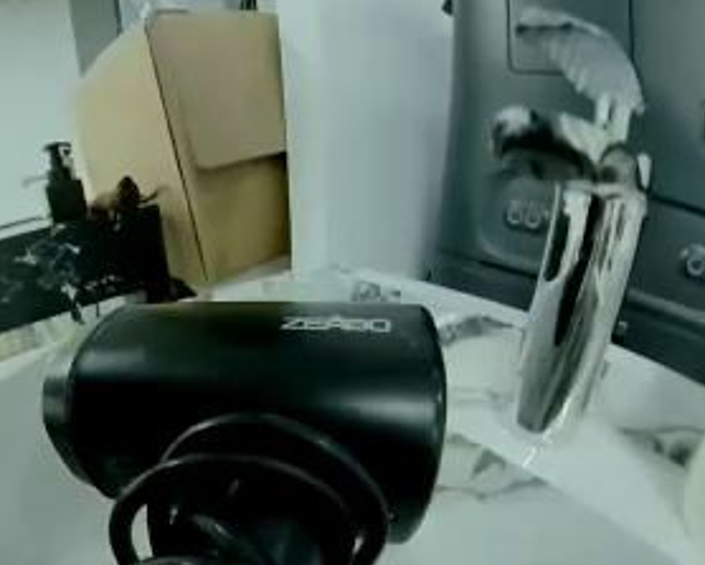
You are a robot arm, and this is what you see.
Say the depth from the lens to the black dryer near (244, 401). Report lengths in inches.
Roughly 3.8 inches from the viewpoint.

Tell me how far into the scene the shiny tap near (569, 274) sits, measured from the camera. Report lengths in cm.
I'd estimate 18.9 centimeters.

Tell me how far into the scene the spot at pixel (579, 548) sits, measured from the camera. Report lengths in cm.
I'd say 16.0 centimeters.

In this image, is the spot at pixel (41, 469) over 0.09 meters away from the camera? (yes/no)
Yes.

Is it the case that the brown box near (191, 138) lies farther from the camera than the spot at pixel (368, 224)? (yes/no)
No.

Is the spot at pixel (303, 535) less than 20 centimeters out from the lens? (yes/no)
Yes.

